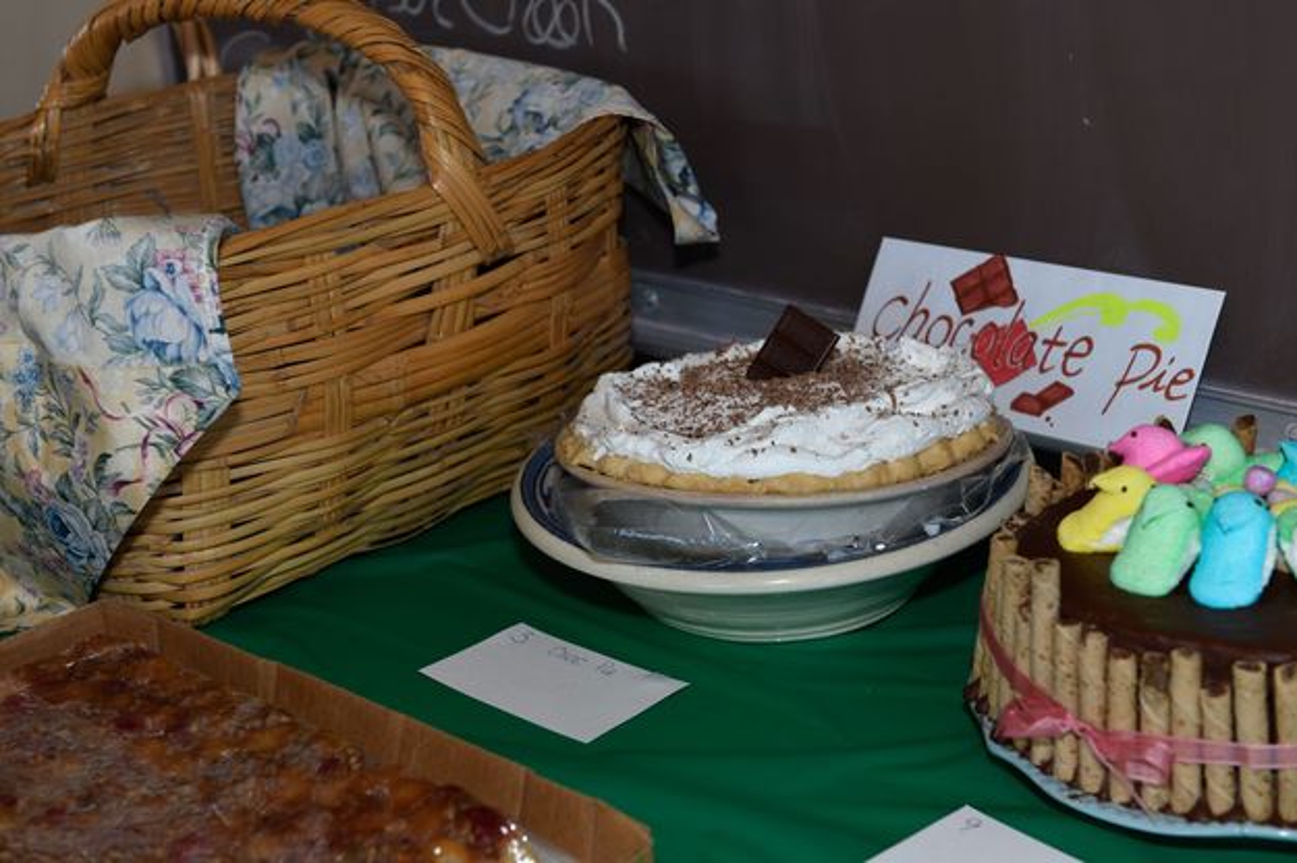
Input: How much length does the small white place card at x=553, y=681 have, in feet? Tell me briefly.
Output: Somewhere around 0.5 feet.
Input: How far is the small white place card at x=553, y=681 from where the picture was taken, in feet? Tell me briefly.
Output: 4.5 feet or so.
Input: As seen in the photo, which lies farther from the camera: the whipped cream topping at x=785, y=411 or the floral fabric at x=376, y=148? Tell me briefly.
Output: The floral fabric, I'd say.
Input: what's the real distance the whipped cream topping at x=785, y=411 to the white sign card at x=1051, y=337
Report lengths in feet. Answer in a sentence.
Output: I get 0.8 feet.
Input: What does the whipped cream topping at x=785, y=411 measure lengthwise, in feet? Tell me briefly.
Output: Estimated 0.7 feet.
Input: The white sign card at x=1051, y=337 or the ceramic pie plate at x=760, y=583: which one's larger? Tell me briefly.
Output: In real life, the ceramic pie plate.
